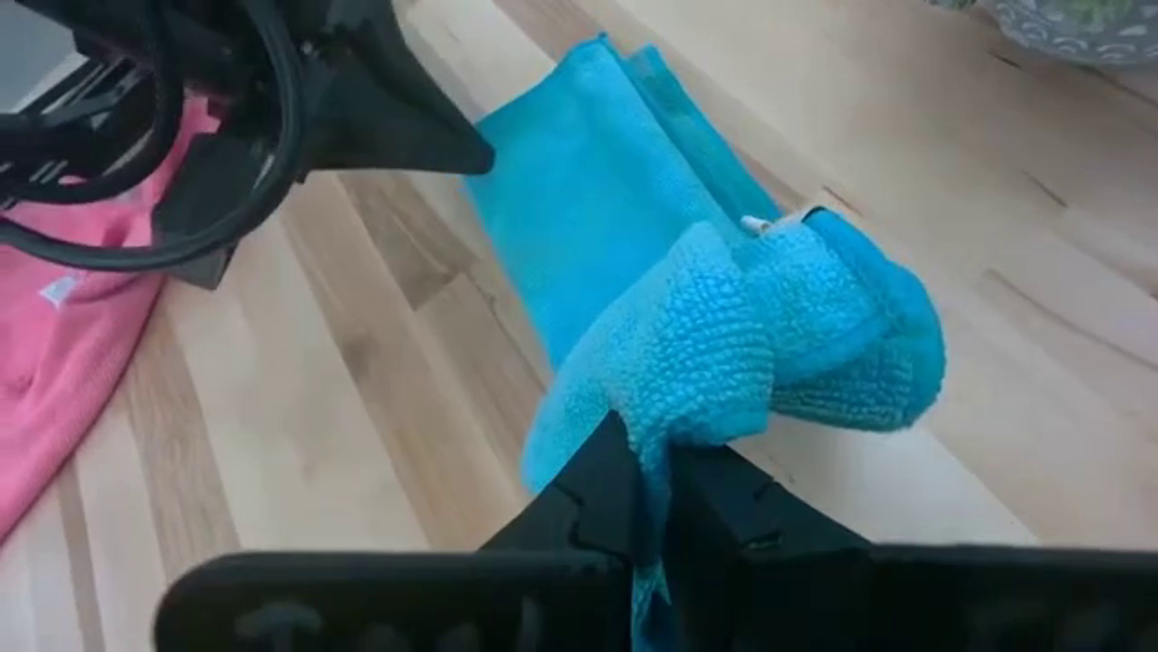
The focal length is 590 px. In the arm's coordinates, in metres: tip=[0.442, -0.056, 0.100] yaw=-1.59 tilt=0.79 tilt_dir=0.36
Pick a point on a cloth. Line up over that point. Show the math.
Cloth: at (706, 319)
Going straight down, the gripper lands at: (639, 430)
Error right in the picture ≈ 0.016 m
Error up in the picture ≈ 0.013 m
Picture right, in the arm's axes = (cos(yaw), sin(yaw)) = (cos(-1.59), sin(-1.59)) = (-0.019, -1.000)
Picture up, in the arm's axes = (-sin(yaw), cos(yaw)) = (1.000, -0.019)
Move = error right × picture right + error up × picture up = 0.016 × (-0.019, -1.000) + 0.013 × (1.000, -0.019) = (0.013, -0.016) m
Goal = tip + move = (0.442, -0.056) + (0.013, -0.016) = (0.455, -0.072) m
Length of the move = √(0.013² + (-0.016)²) = 0.021 m
Lined up already (within 0.02 m)? 0.021 ≥ 0.02, so no
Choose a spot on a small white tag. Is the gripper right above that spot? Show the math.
Small white tag: at (62, 287)
Going straight down, the gripper lands at: (639, 430)
Error right in the picture ≈ -0.395 m
Error up in the picture ≈ 0.132 m
Picture right, in the arm's axes = (cos(yaw), sin(yaw)) = (cos(-1.59), sin(-1.59)) = (-0.019, -1.000)
Picture up, in the arm's axes = (-sin(yaw), cos(yaw)) = (1.000, -0.019)
Move = error right × picture right + error up × picture up = -0.395 × (-0.019, -1.000) + 0.132 × (1.000, -0.019) = (0.140, 0.392) m
Goal = tip + move = (0.442, -0.056) + (0.140, 0.392) = (0.582, 0.336) m
Length of the move = √(0.140² + 0.392²) = 0.416 m
Lined up (within 0.02 m)? 0.416 ≥ 0.02, so no
